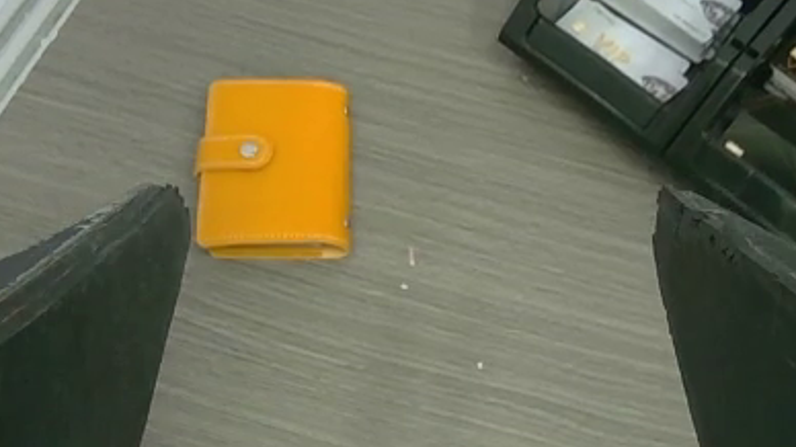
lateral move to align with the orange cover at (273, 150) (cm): left by 8.2
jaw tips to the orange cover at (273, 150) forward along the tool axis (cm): 17.8
